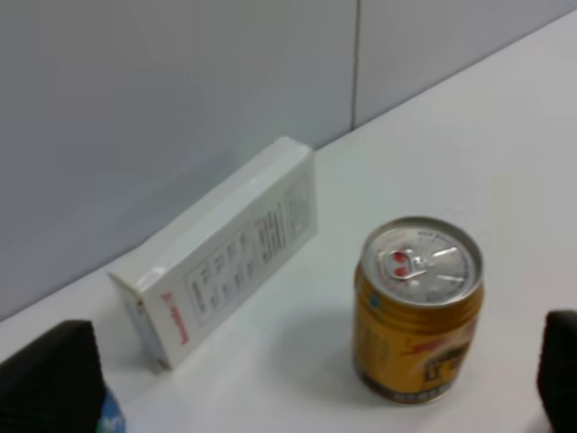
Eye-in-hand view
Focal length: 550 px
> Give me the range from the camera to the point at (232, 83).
About 43.4 cm from the camera.
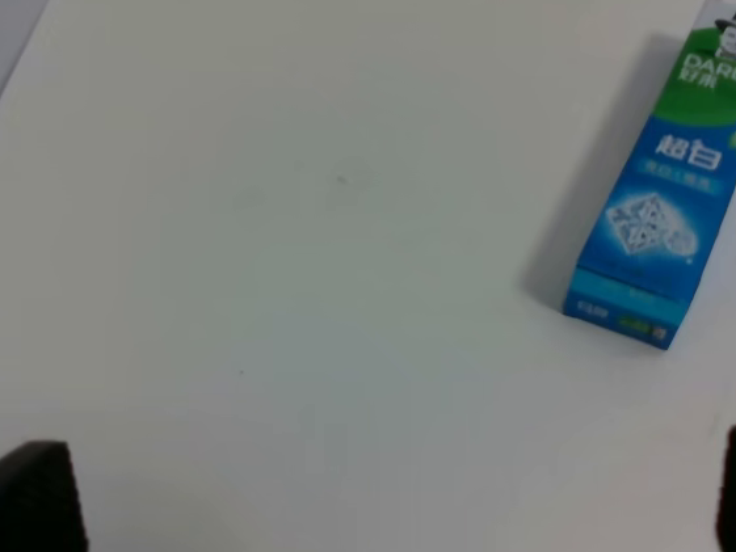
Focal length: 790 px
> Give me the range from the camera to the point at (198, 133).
About 50.7 cm from the camera.
